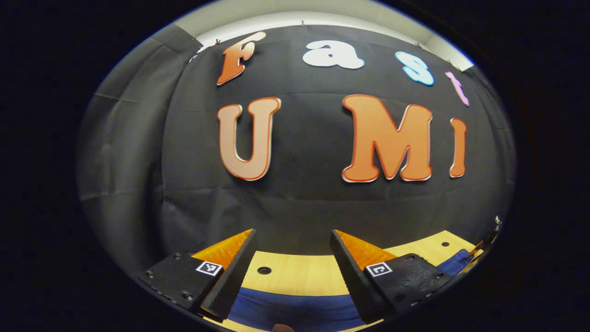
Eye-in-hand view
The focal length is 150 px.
depth to point (312, 159) ... 49 centimeters
lens-to-point (325, 101) distance ... 45 centimeters
point (312, 159) to point (272, 226) straight line ... 37 centimeters
estimated depth of point (284, 111) ... 49 centimeters
estimated depth of point (348, 228) ... 54 centimeters
point (275, 213) observed depth ... 57 centimeters
camera-to-point (272, 226) distance ... 60 centimeters
